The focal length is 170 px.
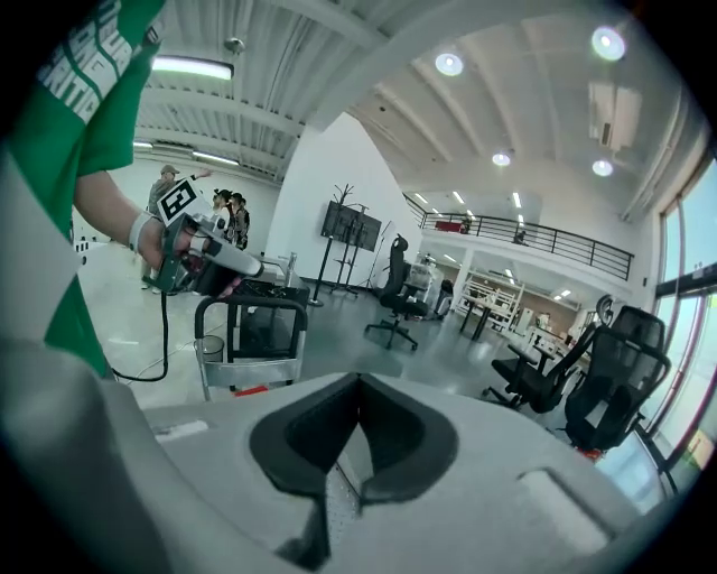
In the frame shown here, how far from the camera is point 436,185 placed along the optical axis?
609.8 centimetres

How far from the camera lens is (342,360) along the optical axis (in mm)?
1359

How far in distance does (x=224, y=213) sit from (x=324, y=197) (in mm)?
1728

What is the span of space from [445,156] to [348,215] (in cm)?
563.4

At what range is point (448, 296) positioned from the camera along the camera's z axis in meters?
3.620

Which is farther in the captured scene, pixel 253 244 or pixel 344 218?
pixel 253 244

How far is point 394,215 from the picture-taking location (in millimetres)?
3930

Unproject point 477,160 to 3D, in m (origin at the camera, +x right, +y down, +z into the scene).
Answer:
(4.354, -4.852, 4.582)

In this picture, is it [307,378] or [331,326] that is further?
[331,326]

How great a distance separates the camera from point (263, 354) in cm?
105.6

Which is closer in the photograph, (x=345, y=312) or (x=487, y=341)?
(x=345, y=312)

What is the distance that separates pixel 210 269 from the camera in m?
0.201

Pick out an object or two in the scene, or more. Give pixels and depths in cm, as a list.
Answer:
- cart [242, 335]: 112.2 cm

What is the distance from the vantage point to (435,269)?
3142 millimetres

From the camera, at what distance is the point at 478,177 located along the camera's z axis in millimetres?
4821

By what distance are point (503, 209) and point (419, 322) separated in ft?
18.901

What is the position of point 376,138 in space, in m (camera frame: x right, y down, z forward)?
(0.626, -5.763, 5.063)

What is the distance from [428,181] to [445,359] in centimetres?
742.4
